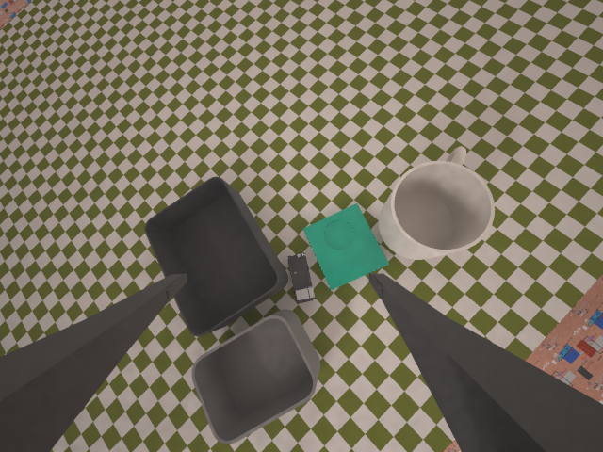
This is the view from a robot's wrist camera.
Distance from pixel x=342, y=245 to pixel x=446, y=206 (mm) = 134
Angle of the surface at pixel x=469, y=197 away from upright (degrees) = 0
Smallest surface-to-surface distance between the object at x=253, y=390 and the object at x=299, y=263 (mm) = 13
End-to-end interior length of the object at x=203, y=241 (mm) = 155
